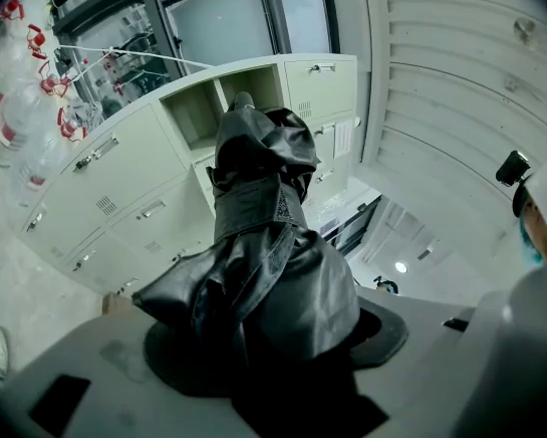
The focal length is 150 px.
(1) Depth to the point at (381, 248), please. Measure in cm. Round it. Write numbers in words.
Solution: Four hundred three centimetres
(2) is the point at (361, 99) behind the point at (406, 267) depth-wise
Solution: No
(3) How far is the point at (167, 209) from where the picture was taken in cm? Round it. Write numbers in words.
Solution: Fifty-three centimetres
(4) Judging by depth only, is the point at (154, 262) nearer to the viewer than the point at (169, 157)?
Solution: No
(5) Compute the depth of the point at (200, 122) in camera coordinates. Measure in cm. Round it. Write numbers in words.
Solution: Seventy centimetres
